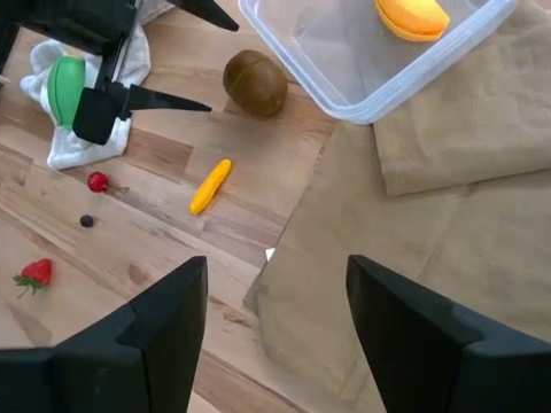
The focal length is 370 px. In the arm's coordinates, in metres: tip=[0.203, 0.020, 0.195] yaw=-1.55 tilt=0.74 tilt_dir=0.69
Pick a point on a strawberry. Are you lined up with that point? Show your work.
Strawberry: at (35, 279)
Spot straight below the gripper: (395, 279)
Offset right in the image ≈ -0.410 m
Offset up in the image ≈ 0.001 m
Image right, in the arm's axes = (cos(yaw), sin(yaw)) = (cos(-1.55), sin(-1.55)) = (0.021, -1.000)
Image up, in the arm's axes = (-sin(yaw), cos(yaw)) = (1.000, 0.021)
Move = offset right × image right + offset up × image up = -0.410 × (0.021, -1.000) + 0.001 × (1.000, 0.021) = (-0.008, 0.410) m
Target = tip + move = (0.203, 0.020) + (-0.008, 0.410) = (0.195, 0.430) m
Distance to move = √((-0.008)² + 0.410²) = 0.410 m
Lined up (within 0.02 m)? 0.410 ≥ 0.02, so no
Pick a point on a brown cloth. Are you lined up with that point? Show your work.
Brown cloth: at (506, 118)
Spot straight below the gripper: (395, 279)
Offset right in the image ≈ 0.086 m
Offset up in the image ≈ 0.118 m
Image right, in the arm's axes = (cos(yaw), sin(yaw)) = (cos(-1.55), sin(-1.55)) = (0.021, -1.000)
Image up, in the arm's axes = (-sin(yaw), cos(yaw)) = (1.000, 0.021)
Move = offset right × image right + offset up × image up = 0.086 × (0.021, -1.000) + 0.118 × (1.000, 0.021) = (0.120, -0.084) m
Target = tip + move = (0.203, 0.020) + (0.120, -0.084) = (0.323, -0.064) m
Distance to move = √(0.120² + (-0.084)²) = 0.146 m
Lined up (within 0.02 m)? 0.146 ≥ 0.02, so no
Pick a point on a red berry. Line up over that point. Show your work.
Red berry: at (98, 181)
Spot straight below the gripper: (395, 279)
Offset right in the image ≈ -0.321 m
Offset up in the image ≈ 0.116 m
Image right, in the arm's axes = (cos(yaw), sin(yaw)) = (cos(-1.55), sin(-1.55)) = (0.021, -1.000)
Image up, in the arm's axes = (-sin(yaw), cos(yaw)) = (1.000, 0.021)
Move = offset right × image right + offset up × image up = -0.321 × (0.021, -1.000) + 0.116 × (1.000, 0.021) = (0.109, 0.323) m
Target = tip + move = (0.203, 0.020) + (0.109, 0.323) = (0.312, 0.343) m
Distance to move = √(0.109² + 0.323²) = 0.341 m
Lined up before moving (within 0.02 m)? 0.341 ≥ 0.02, so no
